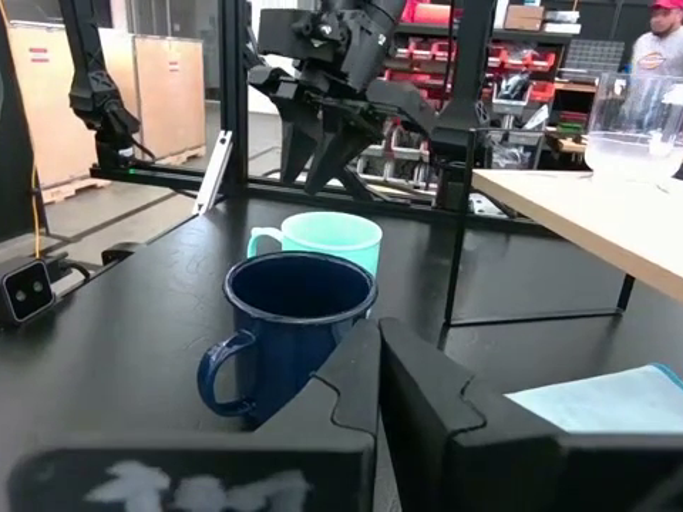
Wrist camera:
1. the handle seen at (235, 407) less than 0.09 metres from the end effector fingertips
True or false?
False
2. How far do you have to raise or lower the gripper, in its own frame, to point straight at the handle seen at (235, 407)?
0.136 metres down
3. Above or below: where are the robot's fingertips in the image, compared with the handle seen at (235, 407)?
Above
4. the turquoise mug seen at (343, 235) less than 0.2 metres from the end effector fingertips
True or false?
False
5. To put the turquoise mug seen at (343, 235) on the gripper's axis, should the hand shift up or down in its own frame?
Down
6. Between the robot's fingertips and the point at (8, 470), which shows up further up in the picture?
The robot's fingertips
